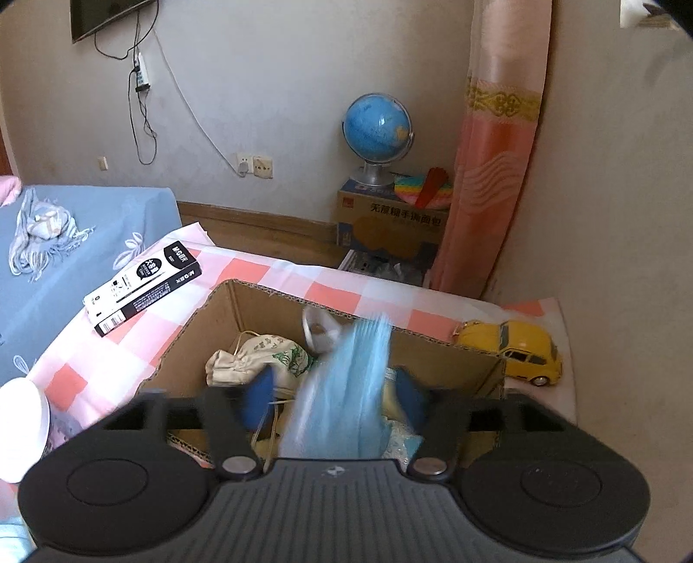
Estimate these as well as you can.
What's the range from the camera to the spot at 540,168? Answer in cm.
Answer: About 48.3 centimetres from the camera.
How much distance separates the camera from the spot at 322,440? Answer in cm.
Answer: 12.1 centimetres from the camera.
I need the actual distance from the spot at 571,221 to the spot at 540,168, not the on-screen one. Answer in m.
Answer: Roughly 0.212 metres.
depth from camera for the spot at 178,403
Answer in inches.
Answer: Close to 3.1 inches.
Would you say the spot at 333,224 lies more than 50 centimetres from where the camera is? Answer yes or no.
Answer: yes
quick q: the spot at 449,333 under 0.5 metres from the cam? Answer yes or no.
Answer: yes
